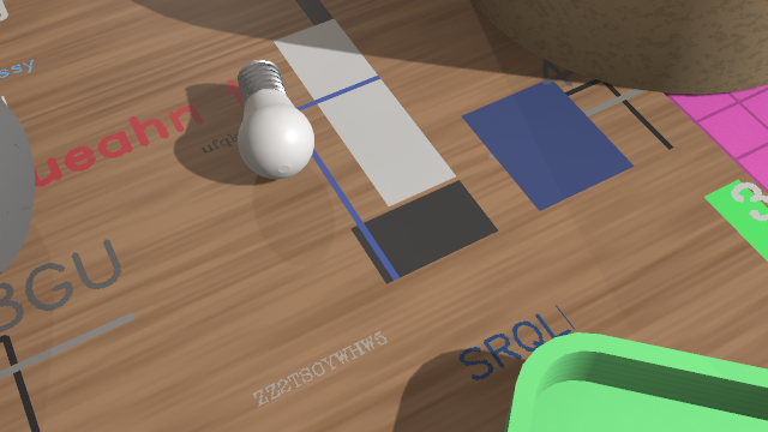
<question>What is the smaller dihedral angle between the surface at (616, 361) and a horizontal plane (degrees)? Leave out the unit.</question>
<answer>89</answer>
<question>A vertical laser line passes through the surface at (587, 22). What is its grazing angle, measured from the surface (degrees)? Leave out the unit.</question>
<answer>11</answer>
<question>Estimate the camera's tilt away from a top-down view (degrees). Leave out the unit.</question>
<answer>36</answer>
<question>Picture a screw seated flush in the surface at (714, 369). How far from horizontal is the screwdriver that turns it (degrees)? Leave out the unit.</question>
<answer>89</answer>
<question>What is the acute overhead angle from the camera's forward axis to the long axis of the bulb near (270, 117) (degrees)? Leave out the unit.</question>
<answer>15</answer>
